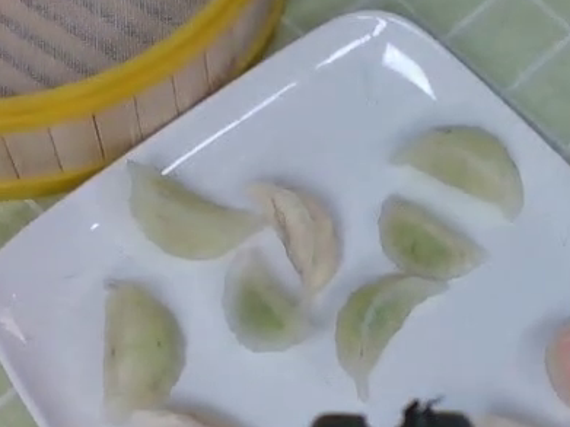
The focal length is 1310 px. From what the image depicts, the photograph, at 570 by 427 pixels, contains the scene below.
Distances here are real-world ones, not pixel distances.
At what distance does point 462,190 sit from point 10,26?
206mm

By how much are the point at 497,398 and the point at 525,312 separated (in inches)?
1.55

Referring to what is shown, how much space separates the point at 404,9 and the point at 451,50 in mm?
30

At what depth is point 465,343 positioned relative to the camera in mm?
535

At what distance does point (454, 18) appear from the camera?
1.998 feet

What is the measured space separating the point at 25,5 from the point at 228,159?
111 millimetres

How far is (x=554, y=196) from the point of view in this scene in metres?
0.56

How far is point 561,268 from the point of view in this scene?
54.8 centimetres

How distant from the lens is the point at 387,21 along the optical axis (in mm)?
577

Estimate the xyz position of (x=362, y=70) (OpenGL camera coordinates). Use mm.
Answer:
(35, 64, -585)

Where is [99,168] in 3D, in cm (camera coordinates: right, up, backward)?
(-7.8, 1.9, -55.9)

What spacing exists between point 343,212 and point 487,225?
62mm

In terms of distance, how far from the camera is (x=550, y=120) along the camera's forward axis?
1.922ft

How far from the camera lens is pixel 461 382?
0.53 metres

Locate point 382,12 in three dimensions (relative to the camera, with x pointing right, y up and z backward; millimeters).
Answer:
(43, 89, -577)

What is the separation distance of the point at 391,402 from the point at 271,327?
0.185ft

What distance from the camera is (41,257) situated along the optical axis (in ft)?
1.75

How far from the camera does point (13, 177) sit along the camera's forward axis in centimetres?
55.1
